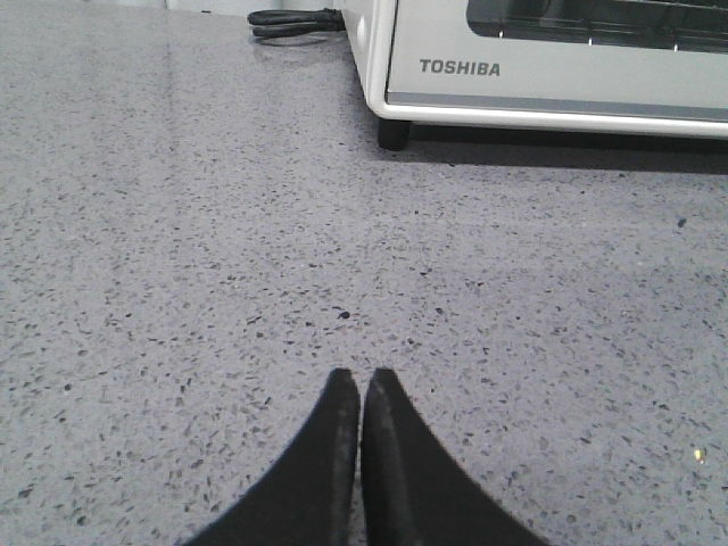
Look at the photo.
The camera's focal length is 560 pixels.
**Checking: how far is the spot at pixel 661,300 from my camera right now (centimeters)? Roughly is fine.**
21 centimeters

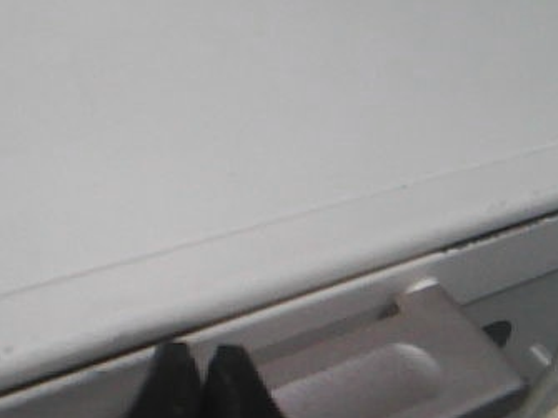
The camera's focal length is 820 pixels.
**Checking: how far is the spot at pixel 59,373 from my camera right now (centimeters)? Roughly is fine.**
11 centimeters

